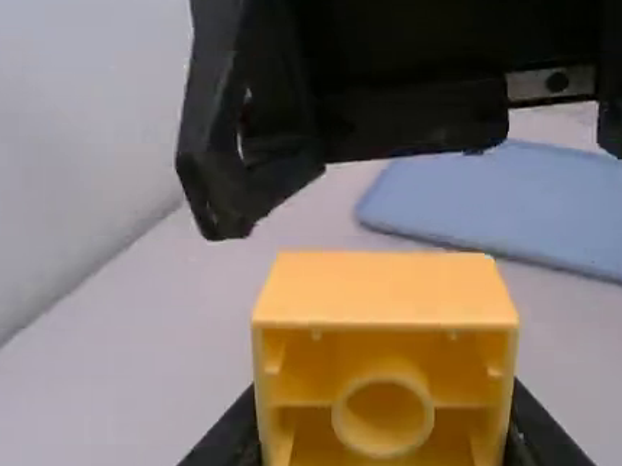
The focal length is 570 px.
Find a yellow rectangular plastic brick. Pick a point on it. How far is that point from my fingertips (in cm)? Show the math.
Where the fingertips would meet: pixel (384, 400), depth ≈ 9.5 cm
Yellow rectangular plastic brick: pixel (386, 352), depth ≈ 7.1 cm
Forward = object depth − fingertip depth = 7.1 − 9.5 = -2.4 cm
Right of the fingertips ≈ 0.0 cm
Down from the fingertips ≈ -1.5 cm
Total distance = √(forward² + right² + down²) = √((-2.4)² + 0.0² + (-1.5)²) = 2.8 cm
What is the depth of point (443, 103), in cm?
15.0
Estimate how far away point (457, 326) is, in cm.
6.7
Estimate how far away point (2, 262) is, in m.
0.456
